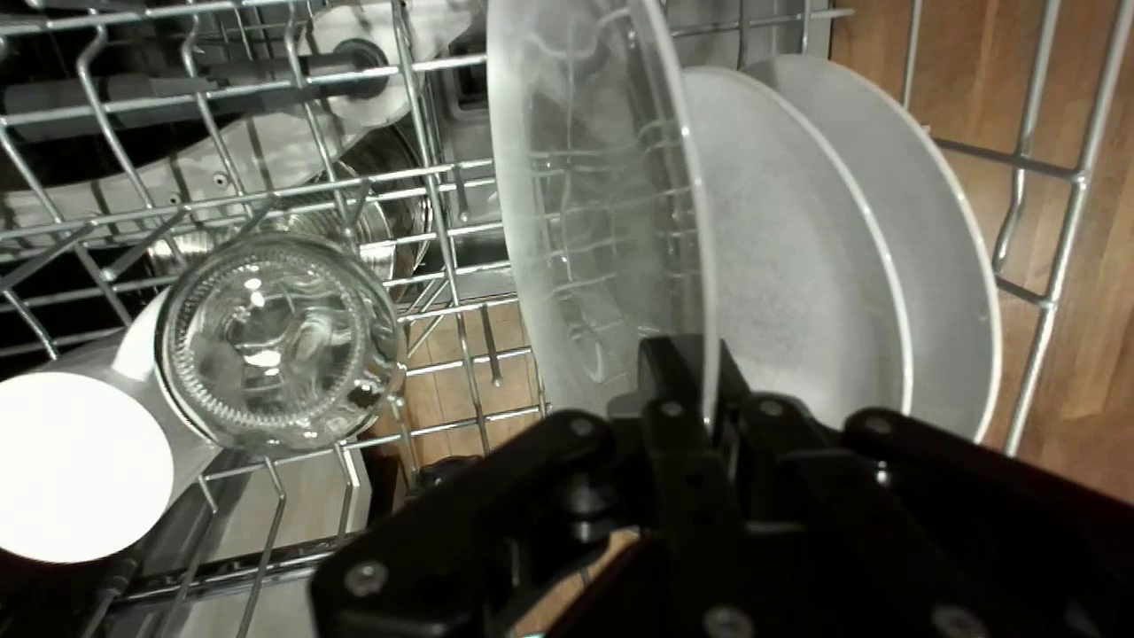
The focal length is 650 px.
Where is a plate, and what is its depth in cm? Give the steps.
Pixel: (880, 140)
Opposite edges: (821, 60), (991, 414)
Size in pixels = √((991 − 821)² + (414 − 60)²) = 393 px
Actual size ≈ 13.7 cm
Distance = focal length × actual size ÷ size in pixels = 650 × 13.7 ÷ 393 = 22.7 cm
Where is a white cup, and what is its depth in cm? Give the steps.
Pixel: (104, 455)
Opposite edges: (50, 363), (144, 533)
Size in pixels = √((144 − 50)² + (533 − 363)²) = 194 px
Actual size ≈ 7.8 cm
Distance = focal length × actual size ÷ size in pixels = 650 × 7.8 ÷ 194 = 26.1 cm
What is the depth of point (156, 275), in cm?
34.6
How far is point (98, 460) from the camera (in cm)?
26.1
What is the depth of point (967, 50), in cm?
97.7
